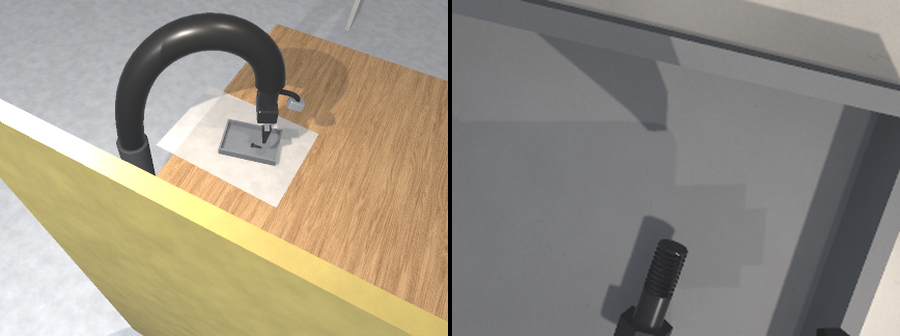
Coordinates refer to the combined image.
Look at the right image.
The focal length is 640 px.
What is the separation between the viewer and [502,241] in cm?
15.9

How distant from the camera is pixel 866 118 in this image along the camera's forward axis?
163mm

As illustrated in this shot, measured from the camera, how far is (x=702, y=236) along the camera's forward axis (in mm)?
167

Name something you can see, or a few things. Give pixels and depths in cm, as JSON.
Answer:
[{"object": "bolt", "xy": [648, 318], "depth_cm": 16.0}, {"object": "tray", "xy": [561, 238], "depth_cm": 16.1}]

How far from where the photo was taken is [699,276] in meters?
0.17

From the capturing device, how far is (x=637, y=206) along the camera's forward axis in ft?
0.53

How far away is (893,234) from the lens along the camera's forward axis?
0.15 m

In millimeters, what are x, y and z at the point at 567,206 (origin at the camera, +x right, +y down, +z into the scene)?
(-27, 10, 159)

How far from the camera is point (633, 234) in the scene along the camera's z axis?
0.537 ft

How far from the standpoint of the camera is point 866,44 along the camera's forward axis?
0.526 ft
